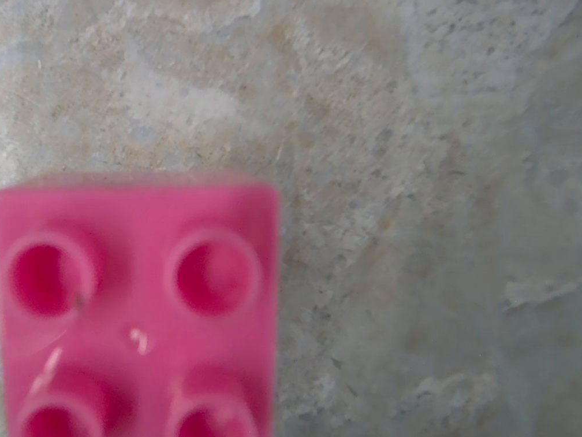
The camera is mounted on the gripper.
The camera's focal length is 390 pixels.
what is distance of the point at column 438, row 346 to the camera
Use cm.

Approximately 14.6 centimetres.

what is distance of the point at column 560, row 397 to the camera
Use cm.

Approximately 16.0 centimetres.

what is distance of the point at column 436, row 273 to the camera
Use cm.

Approximately 14.1 centimetres.

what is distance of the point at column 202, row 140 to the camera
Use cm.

Approximately 11.3 centimetres.

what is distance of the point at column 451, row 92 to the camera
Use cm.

Approximately 13.1 centimetres.

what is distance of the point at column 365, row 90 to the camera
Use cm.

Approximately 12.4 centimetres.

